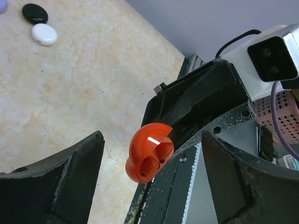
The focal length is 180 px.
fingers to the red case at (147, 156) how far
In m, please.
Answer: 0.017 m
